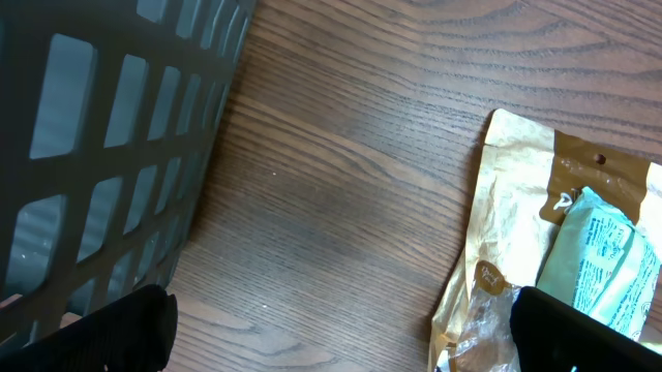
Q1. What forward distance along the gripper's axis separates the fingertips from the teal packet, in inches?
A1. About 3 inches.

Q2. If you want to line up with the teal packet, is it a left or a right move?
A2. Right.

